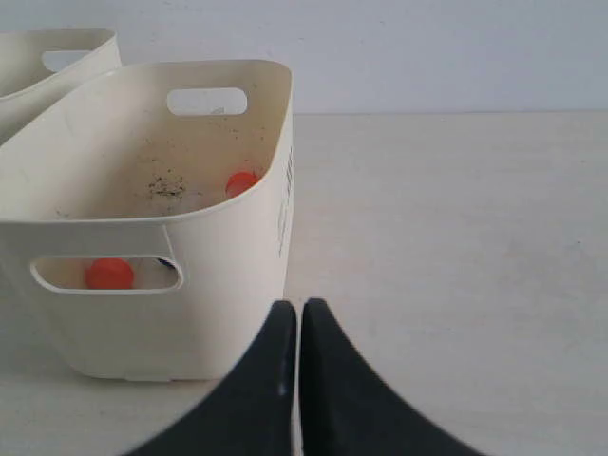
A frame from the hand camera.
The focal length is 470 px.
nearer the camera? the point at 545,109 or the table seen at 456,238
The table seen at 456,238
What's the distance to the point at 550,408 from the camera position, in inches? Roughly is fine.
11 in
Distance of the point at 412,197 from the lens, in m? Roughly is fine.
0.48 m
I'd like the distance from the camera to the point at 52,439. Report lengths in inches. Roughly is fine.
11 in
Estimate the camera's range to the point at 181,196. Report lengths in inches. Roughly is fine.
19 in
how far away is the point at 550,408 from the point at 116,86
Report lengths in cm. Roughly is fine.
41 cm
